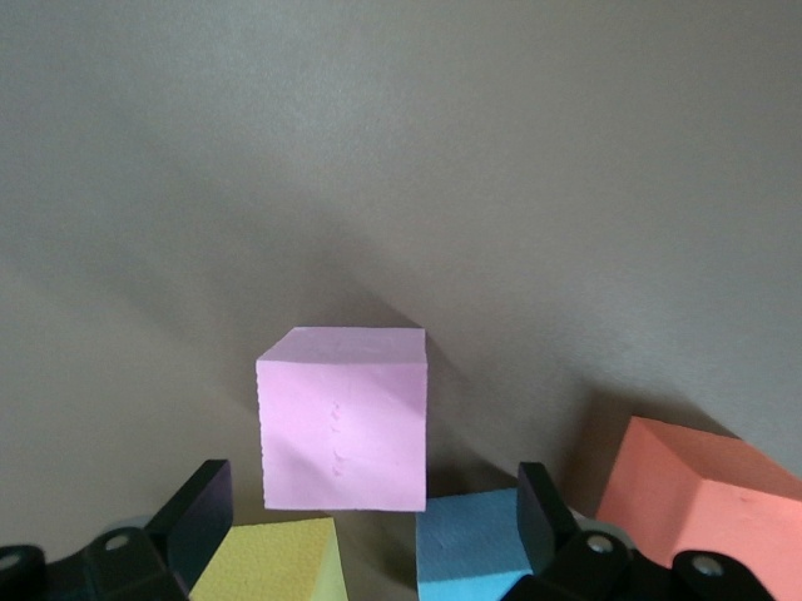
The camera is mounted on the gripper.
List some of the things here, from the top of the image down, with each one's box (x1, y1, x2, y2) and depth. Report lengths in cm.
- pink foam cube: [257, 327, 427, 511], 17.8 cm
- orange foam block: [596, 417, 802, 601], 19.7 cm
- blue foam block: [416, 488, 531, 601], 21.1 cm
- yellow foam block: [190, 518, 347, 601], 22.3 cm

